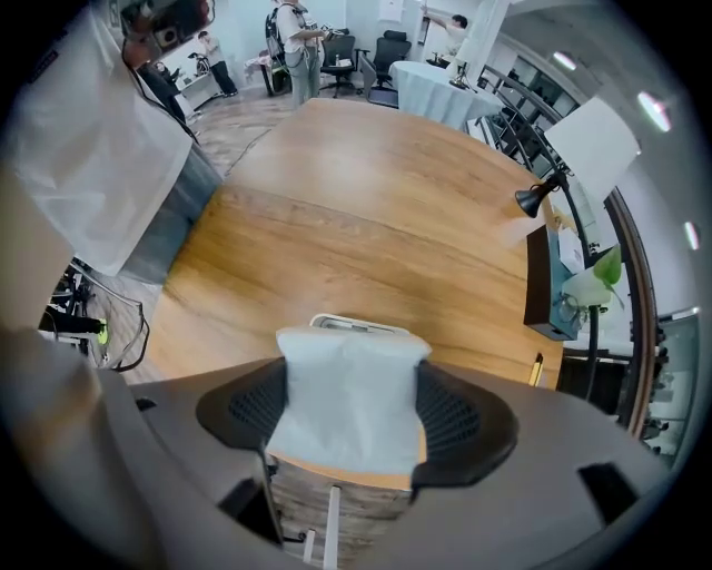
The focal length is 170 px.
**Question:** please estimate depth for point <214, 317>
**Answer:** roughly 26.2 centimeters

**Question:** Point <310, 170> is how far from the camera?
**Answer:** roughly 34.7 centimeters

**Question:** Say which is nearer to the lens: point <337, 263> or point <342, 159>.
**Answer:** point <337, 263>

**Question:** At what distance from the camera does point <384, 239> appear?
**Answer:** roughly 30.5 centimeters

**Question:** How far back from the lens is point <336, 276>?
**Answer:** roughly 28.5 centimeters

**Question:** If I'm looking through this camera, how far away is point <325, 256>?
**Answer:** roughly 29.4 centimeters

